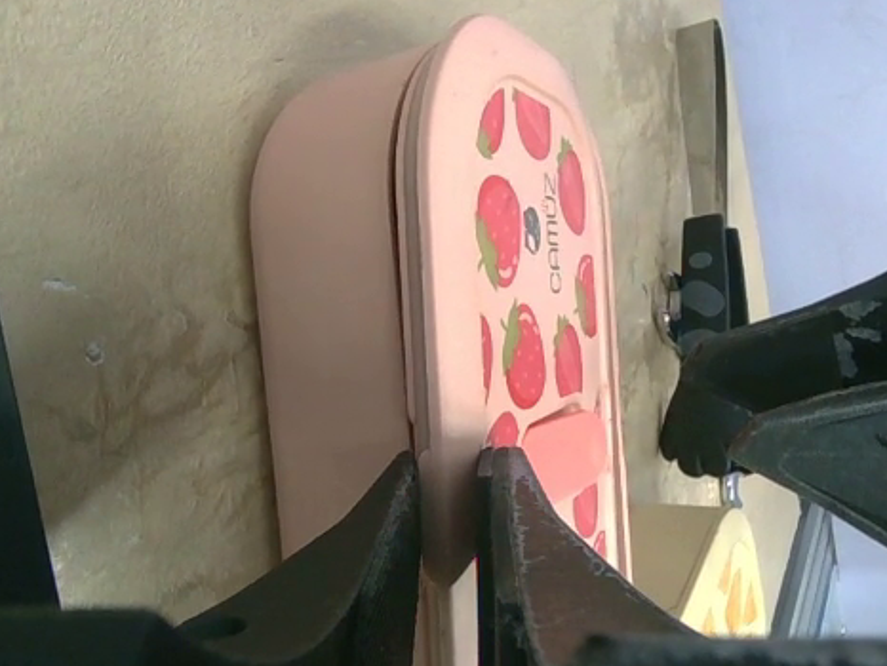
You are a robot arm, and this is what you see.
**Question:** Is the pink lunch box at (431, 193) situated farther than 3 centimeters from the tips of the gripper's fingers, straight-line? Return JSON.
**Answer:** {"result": true}

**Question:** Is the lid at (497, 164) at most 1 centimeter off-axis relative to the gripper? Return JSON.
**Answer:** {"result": false}

